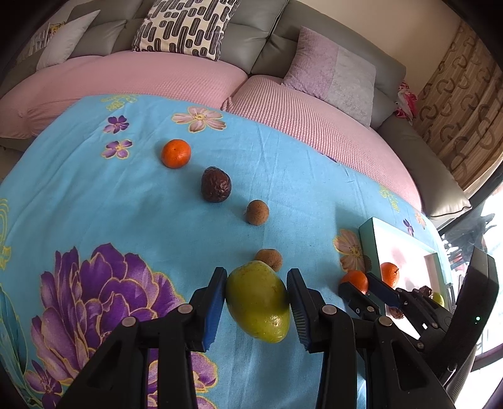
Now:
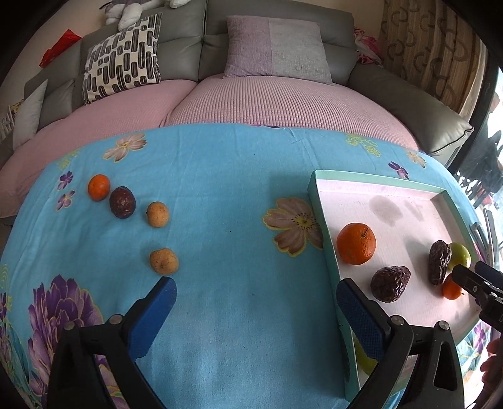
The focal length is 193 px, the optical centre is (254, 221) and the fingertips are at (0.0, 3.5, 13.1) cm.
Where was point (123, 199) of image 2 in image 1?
[227, 185]
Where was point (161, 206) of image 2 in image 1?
[267, 207]
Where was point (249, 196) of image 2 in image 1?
[323, 219]
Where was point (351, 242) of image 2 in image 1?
[388, 275]
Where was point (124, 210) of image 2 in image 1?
[221, 195]
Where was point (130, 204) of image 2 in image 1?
[229, 191]
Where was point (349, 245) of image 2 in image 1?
[386, 276]
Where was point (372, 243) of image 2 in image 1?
[397, 279]
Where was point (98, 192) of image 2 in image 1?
[177, 159]
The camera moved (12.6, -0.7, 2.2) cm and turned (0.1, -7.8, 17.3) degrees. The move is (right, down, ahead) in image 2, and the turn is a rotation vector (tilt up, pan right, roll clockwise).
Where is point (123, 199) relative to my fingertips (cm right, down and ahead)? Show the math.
Same point in image 1: (227, 185)
Lens distortion: too large to triangulate
Estimated depth ≈ 17.0 cm
Right of the camera ≈ -13.9 cm
Down from the camera ≈ -2.4 cm
Offset = (right, down, depth) − fingertips = (-13.9, -2.4, 17.0) − (0.0, 3.5, 13.1) = (-13.9, -5.9, 3.9) cm
Is that point where the fingertips would close? no
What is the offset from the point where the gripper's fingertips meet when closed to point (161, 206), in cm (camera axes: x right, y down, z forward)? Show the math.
Same point in image 1: (267, 207)
Lens distortion: small
Without the rotation = (267, 207) rotated by (-0.1, 7.8, -17.3) degrees = (289, 200)
Disparity in x = 289 − 161 = 128 px
Pixels from centre = 289 − 254 = 35 px
Depth = (focal length × move right − pixels from centre × move ahead) ÷ disparity = (193 × 12.6 − 35 × 2.2) ÷ 128 = (2431.8 − 77) ÷ 128 = 2354.8 ÷ 128 = 18.4 cm
Right of the camera ≈ -9.7 cm
Down from the camera ≈ -1.6 cm
Offset = (right, down, depth) − fingertips = (-9.7, -1.6, 18.4) − (0.0, 3.5, 13.1) = (-9.7, -5.1, 5.3) cm
Is that point where the fingertips would close? no
